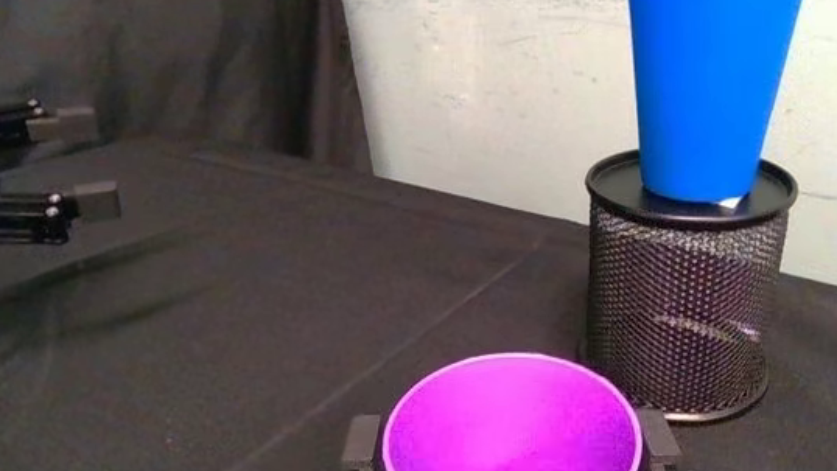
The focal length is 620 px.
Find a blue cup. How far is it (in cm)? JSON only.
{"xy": [710, 33], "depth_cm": 20.6}
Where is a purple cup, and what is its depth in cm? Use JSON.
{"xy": [514, 451], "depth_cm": 17.0}
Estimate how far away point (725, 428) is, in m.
0.255
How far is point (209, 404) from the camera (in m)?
0.293
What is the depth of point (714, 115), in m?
0.221
